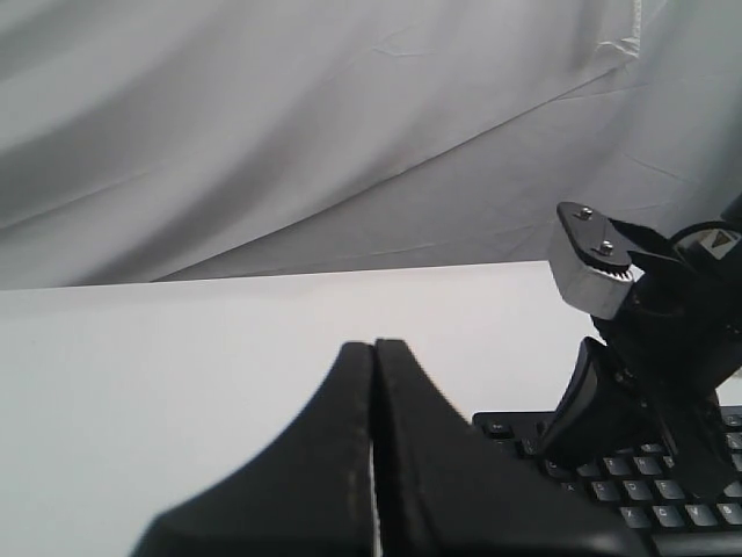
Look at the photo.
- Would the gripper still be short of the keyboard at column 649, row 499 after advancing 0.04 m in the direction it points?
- yes
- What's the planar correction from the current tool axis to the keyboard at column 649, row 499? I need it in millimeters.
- Move 121 mm right and 118 mm down.
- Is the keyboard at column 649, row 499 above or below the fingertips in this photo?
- The keyboard at column 649, row 499 appears below the fingertips in the photo.
